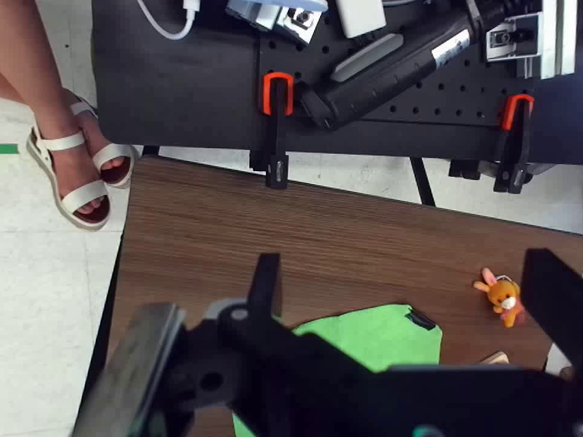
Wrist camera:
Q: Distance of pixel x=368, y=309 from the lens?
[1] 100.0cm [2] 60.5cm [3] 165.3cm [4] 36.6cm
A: 2
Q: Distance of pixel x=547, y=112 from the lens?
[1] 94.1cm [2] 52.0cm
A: 2
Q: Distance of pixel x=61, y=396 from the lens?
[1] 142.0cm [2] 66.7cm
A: 1
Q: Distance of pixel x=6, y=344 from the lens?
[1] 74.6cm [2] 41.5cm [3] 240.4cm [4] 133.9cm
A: 4
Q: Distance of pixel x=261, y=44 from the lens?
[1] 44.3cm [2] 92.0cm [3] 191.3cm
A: 1
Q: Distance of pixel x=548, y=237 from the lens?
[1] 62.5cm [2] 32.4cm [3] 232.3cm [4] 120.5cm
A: 1
